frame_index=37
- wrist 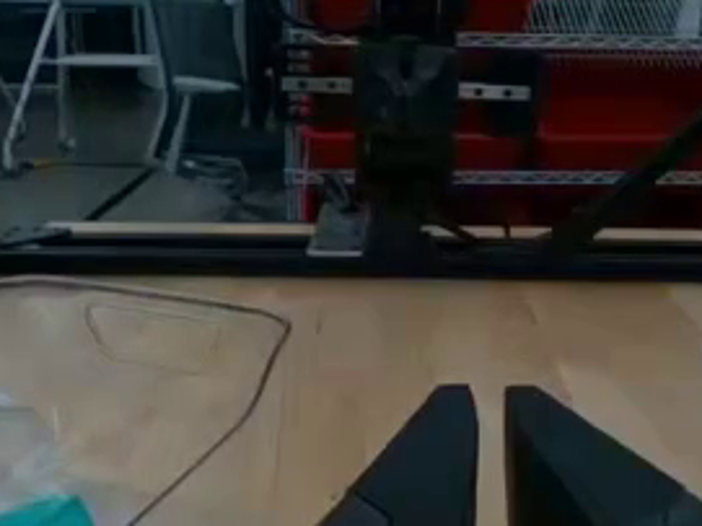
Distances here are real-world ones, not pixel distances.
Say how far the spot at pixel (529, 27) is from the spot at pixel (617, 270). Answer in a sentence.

The distance is about 164.9 cm.

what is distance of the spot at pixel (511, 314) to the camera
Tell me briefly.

Around 61.2 cm.

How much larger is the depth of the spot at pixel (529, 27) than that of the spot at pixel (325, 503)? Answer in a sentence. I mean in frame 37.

My estimate is 183.5 cm.

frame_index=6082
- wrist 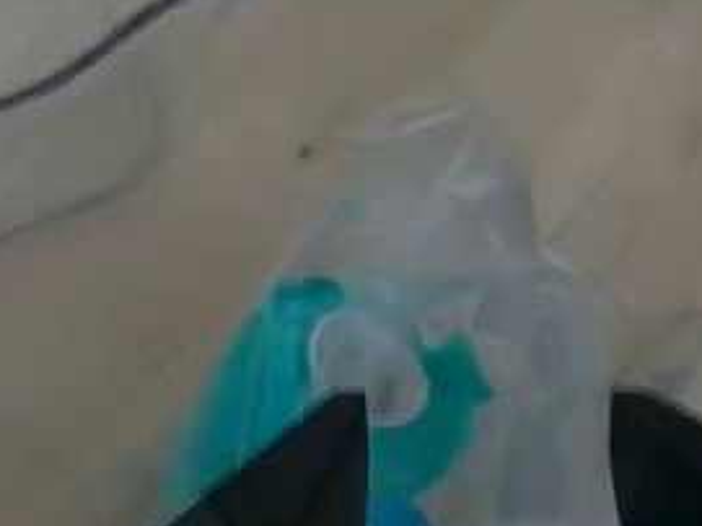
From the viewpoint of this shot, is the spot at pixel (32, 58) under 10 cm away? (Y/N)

N.

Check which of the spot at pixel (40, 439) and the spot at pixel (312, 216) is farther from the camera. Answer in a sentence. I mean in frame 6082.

It's the spot at pixel (312, 216).

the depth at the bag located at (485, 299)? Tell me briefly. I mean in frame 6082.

Approximately 25.5 cm.

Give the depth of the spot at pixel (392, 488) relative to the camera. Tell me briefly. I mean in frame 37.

7.5 cm.

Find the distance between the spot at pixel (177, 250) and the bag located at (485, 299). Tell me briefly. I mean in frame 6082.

Close to 9.2 cm.

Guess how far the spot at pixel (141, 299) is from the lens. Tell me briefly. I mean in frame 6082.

Around 22.5 cm.

